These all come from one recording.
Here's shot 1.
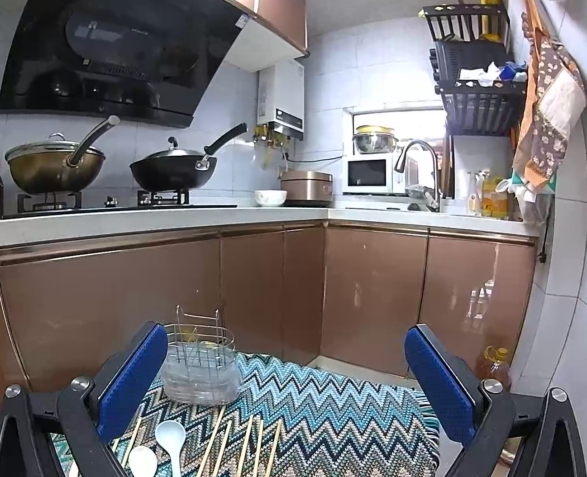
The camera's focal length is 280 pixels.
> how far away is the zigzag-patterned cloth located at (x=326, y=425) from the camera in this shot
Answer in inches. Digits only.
15.2
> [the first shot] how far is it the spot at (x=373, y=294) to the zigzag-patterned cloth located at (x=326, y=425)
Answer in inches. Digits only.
31.2
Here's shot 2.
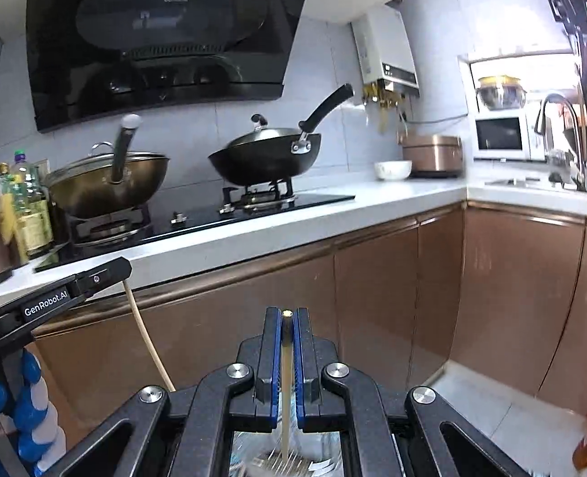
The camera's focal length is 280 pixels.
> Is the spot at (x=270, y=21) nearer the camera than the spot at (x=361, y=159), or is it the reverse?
spot at (x=270, y=21)
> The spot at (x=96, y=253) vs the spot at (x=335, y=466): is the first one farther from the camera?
yep
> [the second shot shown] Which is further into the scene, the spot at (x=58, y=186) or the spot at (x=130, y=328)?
spot at (x=58, y=186)
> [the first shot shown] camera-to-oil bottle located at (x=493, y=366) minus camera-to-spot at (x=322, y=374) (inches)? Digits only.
7.9
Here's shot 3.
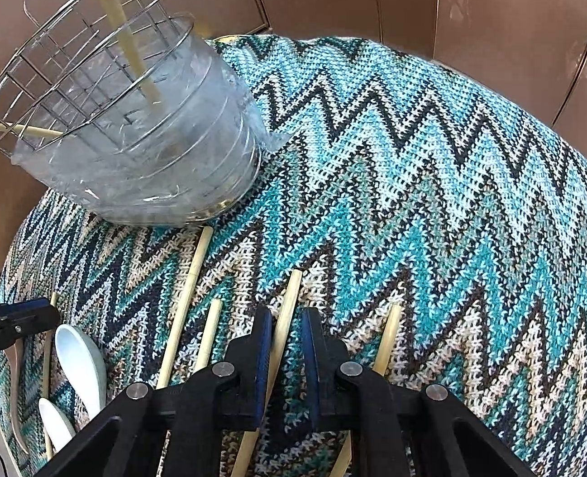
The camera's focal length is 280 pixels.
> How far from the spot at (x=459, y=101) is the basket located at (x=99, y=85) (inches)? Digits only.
14.3
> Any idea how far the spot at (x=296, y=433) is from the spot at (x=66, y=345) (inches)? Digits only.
8.0
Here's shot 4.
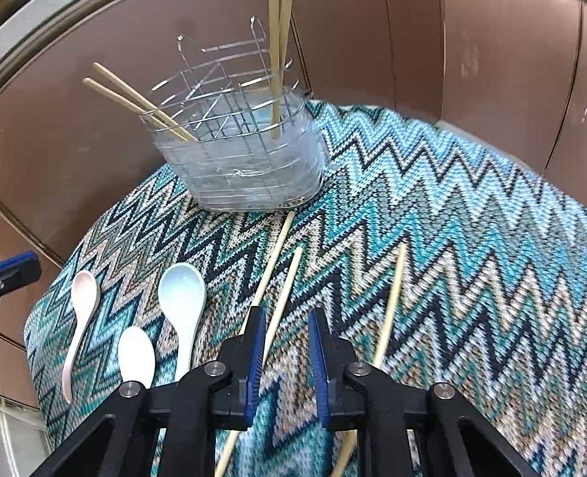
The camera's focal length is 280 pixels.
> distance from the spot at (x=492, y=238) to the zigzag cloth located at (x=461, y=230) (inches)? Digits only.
1.2
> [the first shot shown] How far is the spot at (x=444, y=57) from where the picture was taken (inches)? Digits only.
35.4
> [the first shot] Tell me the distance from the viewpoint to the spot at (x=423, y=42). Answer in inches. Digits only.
52.0
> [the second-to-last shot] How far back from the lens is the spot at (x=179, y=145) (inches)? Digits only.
5.5
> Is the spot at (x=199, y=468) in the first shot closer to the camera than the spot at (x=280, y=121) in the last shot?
nope
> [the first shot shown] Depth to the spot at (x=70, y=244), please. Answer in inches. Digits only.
15.9
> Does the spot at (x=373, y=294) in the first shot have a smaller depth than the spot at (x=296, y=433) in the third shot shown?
nope
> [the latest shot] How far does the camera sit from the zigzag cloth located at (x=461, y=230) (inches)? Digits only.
8.2
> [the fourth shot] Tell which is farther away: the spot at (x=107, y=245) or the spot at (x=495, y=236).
spot at (x=107, y=245)
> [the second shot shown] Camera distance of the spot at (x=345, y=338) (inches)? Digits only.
23.2
